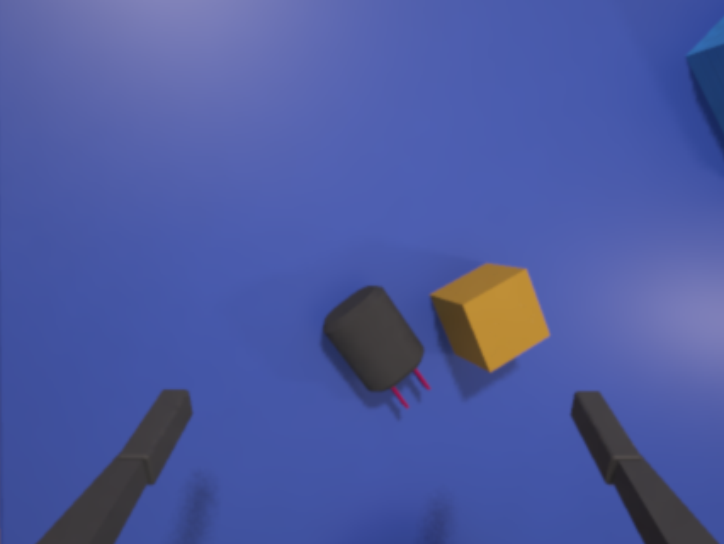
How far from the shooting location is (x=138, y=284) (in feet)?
0.691

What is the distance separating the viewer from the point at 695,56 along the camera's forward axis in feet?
0.900

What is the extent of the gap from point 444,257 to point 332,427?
0.093 m

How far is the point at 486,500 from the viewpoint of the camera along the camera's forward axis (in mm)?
267

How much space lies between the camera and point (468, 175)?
24.8cm

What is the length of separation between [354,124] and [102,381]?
14.3 cm

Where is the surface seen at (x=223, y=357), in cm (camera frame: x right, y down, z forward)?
(-5.7, 3.6, 22.2)

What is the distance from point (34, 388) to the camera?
0.666ft

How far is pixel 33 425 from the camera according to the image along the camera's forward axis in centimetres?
20.4

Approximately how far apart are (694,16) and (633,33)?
0.042 meters

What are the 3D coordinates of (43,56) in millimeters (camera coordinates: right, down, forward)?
(-108, -73, 196)

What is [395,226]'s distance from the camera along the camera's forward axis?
23.9 cm

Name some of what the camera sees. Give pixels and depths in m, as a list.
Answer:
- block (490, 315): 0.220 m
- charger (374, 340): 0.216 m

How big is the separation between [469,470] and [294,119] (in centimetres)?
18.6

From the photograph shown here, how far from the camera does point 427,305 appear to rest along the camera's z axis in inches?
9.74
